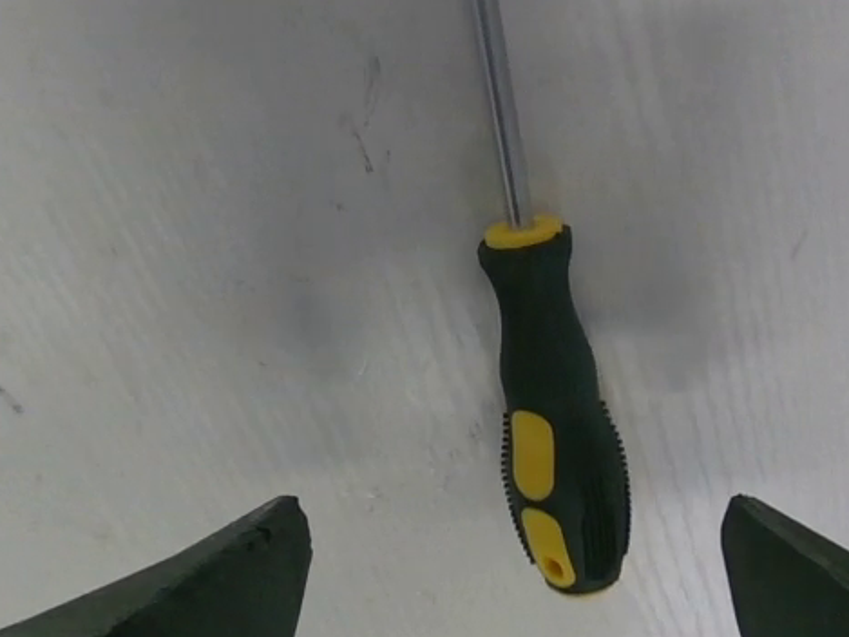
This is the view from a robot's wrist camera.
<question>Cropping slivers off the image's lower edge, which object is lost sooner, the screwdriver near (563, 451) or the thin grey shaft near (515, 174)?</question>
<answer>the screwdriver</answer>
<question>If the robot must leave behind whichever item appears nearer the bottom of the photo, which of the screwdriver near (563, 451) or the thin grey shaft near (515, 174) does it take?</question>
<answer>the thin grey shaft</answer>
